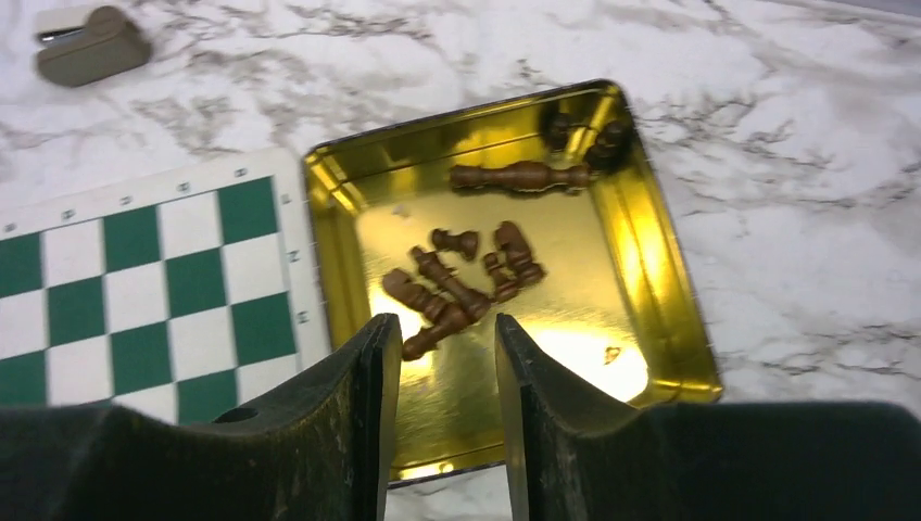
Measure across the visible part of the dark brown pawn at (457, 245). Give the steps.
True size ≈ 2.6 cm
Edges: (432, 244), (478, 246)
Size in pixels = sqrt((478 - 432)^2 + (246 - 244)^2) = 46 px
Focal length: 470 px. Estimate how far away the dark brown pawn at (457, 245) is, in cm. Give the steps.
Distance = focal length * true size / size in pixels = 470 * 2.6 / 46 = 26.6 cm
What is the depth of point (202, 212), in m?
0.291
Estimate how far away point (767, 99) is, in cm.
29.2
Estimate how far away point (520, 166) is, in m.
0.268
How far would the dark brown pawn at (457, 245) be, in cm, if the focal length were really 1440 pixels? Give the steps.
Distance = focal length * true size / size in pixels = 1440 * 2.6 / 46 = 81.4 cm
